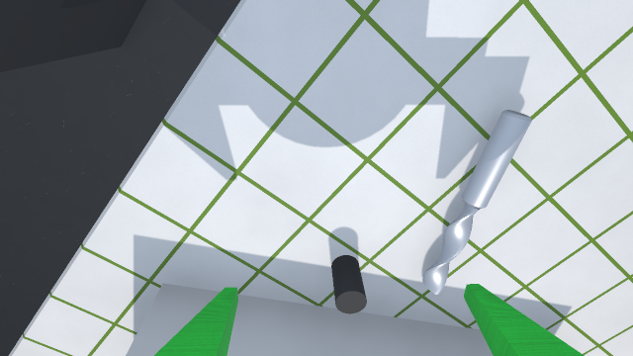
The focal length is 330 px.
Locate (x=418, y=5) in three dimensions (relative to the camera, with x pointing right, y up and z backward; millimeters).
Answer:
(42, 70, -136)

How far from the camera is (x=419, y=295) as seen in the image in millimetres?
211

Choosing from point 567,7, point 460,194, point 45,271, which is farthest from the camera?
point 45,271

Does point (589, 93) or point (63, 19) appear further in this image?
point (63, 19)

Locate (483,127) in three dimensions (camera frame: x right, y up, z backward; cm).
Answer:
(8.0, 2.5, -16.1)

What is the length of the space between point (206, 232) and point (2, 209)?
1.40m

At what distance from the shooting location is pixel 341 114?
15.6cm

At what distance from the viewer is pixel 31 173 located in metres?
1.09

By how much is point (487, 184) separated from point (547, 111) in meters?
0.04

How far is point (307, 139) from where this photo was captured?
0.16m

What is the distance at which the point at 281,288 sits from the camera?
0.670 ft

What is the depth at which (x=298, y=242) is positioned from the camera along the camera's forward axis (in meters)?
0.19

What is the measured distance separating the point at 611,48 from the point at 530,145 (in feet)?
0.17

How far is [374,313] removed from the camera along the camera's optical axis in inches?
8.55

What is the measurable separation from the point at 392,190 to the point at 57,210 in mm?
1353

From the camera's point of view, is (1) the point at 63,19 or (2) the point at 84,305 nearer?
(2) the point at 84,305

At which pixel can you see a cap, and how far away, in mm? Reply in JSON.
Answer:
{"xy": [348, 285], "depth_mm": 173}

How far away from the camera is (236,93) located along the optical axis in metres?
0.15
